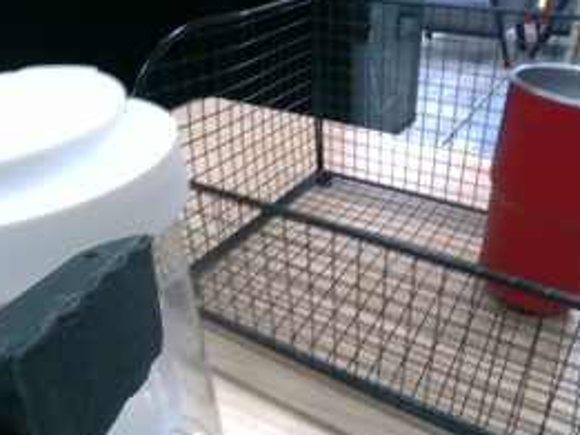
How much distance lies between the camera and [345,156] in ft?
1.648

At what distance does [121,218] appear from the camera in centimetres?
12.3

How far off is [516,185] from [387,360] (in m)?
0.122

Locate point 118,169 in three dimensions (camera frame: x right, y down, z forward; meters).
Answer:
(-0.041, -0.012, 0.125)

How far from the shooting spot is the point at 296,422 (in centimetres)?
24.5

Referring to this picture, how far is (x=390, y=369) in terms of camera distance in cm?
26.5

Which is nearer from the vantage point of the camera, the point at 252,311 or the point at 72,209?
the point at 72,209

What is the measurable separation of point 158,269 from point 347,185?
1.041 ft

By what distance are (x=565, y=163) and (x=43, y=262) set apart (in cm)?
22.0

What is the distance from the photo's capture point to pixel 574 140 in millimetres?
215

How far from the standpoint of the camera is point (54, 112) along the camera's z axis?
0.131 meters

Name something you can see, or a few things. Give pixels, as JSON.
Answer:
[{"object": "cup", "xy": [30, 276]}]

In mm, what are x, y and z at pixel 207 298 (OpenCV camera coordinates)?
(-53, 54, 328)

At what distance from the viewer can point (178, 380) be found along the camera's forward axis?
17.0cm

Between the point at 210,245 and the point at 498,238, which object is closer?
the point at 498,238

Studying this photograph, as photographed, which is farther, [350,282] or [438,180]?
[438,180]

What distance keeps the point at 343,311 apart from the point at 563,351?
0.439 feet

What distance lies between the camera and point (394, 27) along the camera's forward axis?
176.7 cm
